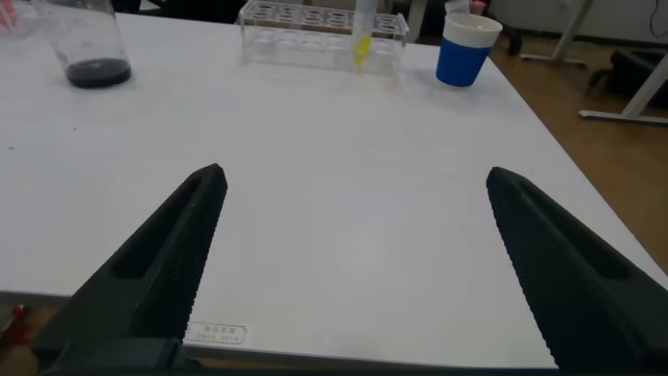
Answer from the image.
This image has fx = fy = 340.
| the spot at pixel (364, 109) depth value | 0.448 m |
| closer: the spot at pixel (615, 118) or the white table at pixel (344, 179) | The white table at pixel (344, 179) |
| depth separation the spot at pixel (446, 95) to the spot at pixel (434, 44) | 2.371 m |
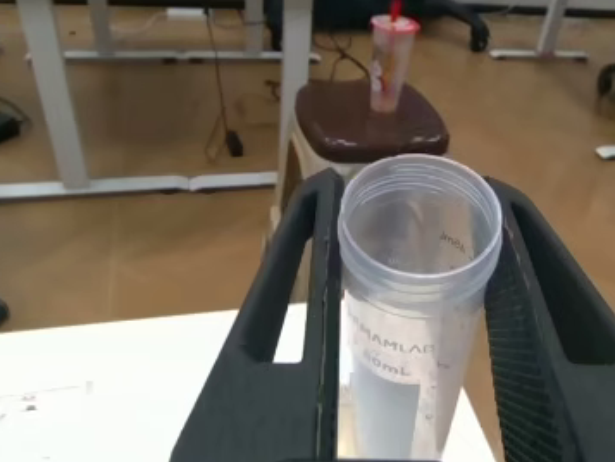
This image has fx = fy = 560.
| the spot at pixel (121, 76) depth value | 2.229 m |
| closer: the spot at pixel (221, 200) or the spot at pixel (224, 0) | The spot at pixel (221, 200) |
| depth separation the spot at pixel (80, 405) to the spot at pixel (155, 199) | 1.326 m |
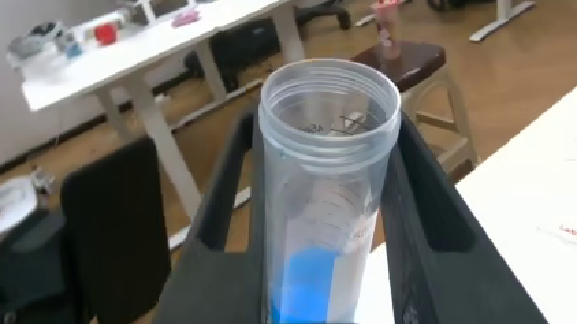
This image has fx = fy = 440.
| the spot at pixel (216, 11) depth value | 1.566 m |
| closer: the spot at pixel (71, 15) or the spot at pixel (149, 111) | The spot at pixel (149, 111) |
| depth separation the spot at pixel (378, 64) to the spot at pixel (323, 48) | 1.566 m |
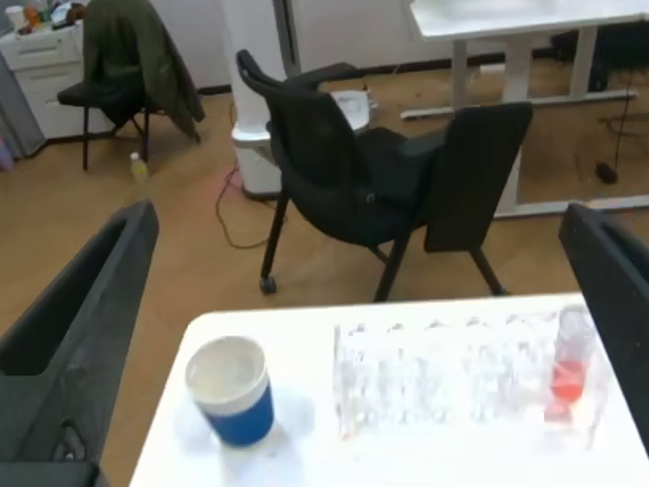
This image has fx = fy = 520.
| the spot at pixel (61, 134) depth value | 2.990 m |
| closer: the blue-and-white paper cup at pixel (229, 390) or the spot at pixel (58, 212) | The blue-and-white paper cup at pixel (229, 390) |
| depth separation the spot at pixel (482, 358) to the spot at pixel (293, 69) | 1.484 m |
